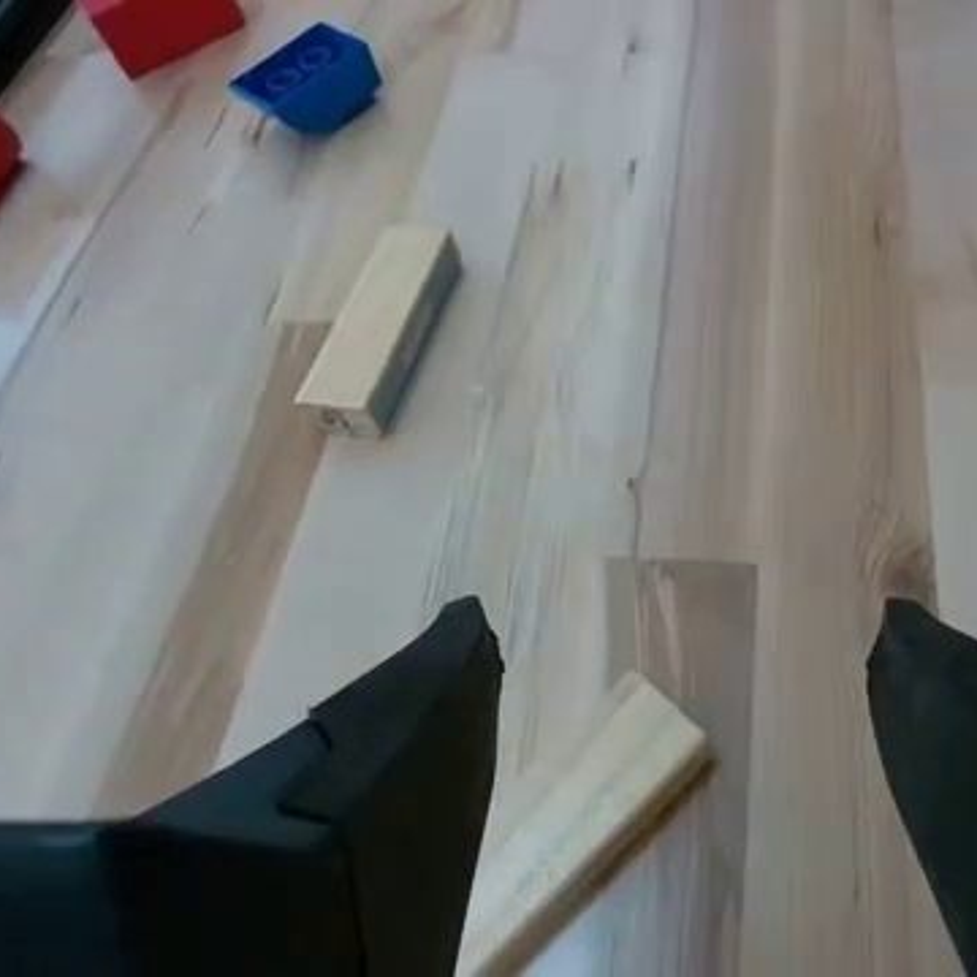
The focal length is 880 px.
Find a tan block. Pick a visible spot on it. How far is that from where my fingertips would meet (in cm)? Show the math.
Where the fingertips would meet: at (681, 651), depth ≈ 11.0 cm
Tan block: at (590, 810), depth ≈ 18.5 cm
Ahead = object depth - fingertip depth = 18.5 - 11.0 = 7.5 cm
Right of the fingertips ≈ -1.2 cm
Down from the fingertips ≈ 4.7 cm
Distance = √(ahead² + right² + down²) = √(7.5² + (-1.2)² + 4.7²) = 8.9 cm
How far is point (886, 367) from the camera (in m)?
0.251
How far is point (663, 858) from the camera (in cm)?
19.0
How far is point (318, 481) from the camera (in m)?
0.259
